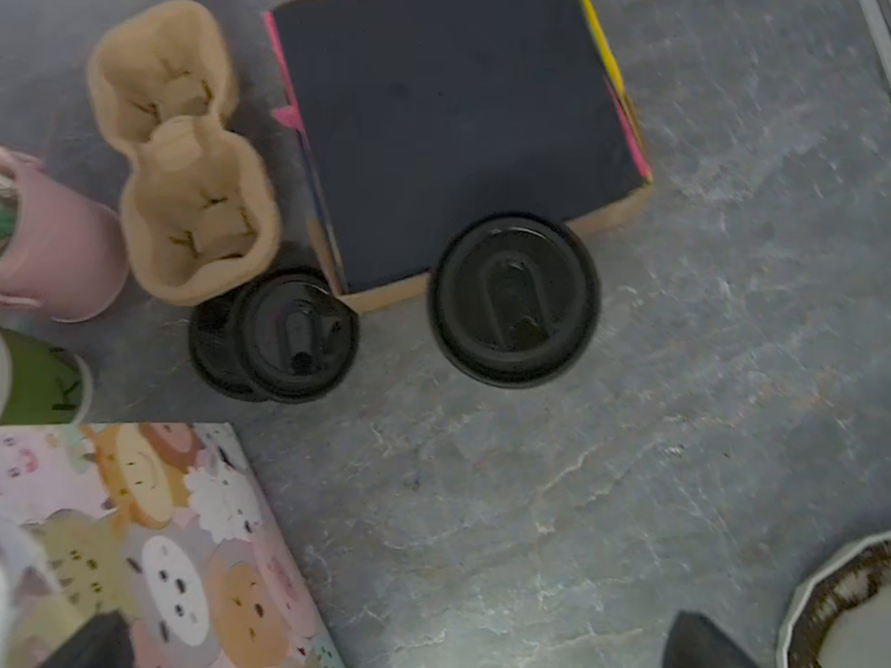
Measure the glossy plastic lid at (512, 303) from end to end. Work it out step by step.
True size ≈ 8.3 cm
Edges: (483, 381), (544, 220)
Size in pixels = √((544 − 483)² + (381 − 220)²) = 172 px
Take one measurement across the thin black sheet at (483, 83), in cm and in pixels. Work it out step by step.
True size ≈ 19.3 cm
Edges: (310, 145), (594, 44)
Size in pixels = √((594 − 310)² + (145 − 44)²) = 301 px
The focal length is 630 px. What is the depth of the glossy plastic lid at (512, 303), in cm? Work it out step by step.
Distance from the camera = focal length × true size / size in pixels = 630 × 8.3 / 172 = 30.4 cm
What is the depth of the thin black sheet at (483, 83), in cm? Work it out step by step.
Distance from the camera = focal length × true size / size in pixels = 630 × 19.3 / 301 = 40.4 cm
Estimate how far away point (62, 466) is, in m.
0.271
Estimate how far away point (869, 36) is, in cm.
42.9
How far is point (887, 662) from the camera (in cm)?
30.7
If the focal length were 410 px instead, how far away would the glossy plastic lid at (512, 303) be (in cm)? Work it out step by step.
Distance from the camera = focal length × true size / size in pixels = 410 × 8.3 / 172 = 19.8 cm
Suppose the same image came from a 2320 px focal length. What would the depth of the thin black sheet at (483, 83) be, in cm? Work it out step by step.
Distance from the camera = focal length × true size / size in pixels = 2320 × 19.3 / 301 = 148.8 cm
